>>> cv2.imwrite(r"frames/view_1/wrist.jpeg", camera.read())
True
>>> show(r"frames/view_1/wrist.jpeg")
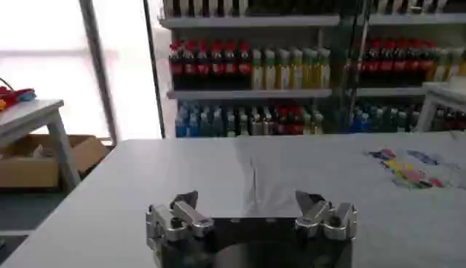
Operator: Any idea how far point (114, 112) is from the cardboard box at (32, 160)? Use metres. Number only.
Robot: 0.64
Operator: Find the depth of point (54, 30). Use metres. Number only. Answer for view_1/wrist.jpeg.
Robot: 1.76
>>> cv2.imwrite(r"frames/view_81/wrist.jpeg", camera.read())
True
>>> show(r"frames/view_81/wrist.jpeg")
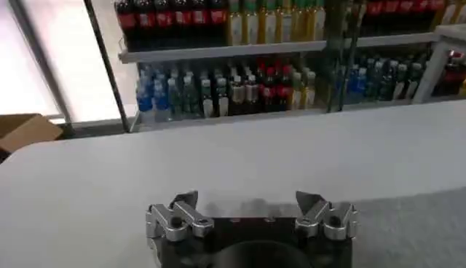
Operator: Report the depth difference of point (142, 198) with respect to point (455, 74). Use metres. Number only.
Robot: -1.01
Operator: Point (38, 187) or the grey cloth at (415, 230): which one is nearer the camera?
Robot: grey cloth at (415, 230)
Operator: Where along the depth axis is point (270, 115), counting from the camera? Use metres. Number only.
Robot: 1.19
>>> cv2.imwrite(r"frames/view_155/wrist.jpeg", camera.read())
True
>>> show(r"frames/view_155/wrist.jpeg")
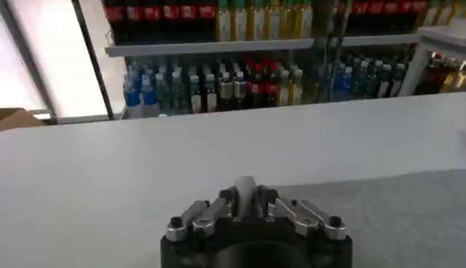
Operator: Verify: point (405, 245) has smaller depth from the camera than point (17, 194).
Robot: Yes
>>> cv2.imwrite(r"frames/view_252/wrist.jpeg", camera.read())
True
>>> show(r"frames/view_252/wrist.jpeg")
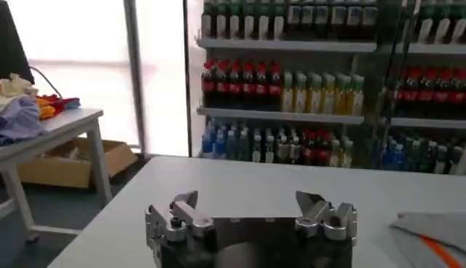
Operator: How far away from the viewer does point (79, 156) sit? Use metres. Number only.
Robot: 2.03
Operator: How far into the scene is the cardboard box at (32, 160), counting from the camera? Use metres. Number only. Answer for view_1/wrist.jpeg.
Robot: 1.62
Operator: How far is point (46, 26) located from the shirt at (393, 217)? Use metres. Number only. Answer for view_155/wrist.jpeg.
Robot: 1.91
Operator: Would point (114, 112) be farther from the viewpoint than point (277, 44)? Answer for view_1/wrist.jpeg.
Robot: Yes
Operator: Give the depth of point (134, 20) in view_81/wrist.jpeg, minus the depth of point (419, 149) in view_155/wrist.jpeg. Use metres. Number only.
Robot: 0.65
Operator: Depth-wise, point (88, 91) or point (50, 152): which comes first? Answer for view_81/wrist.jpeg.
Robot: point (50, 152)
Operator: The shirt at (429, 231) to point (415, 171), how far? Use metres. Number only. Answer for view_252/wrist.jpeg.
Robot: 1.19
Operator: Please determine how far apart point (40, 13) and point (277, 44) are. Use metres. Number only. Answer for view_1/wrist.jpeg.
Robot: 1.71
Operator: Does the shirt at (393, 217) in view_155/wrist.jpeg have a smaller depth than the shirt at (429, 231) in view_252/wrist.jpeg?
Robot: Yes
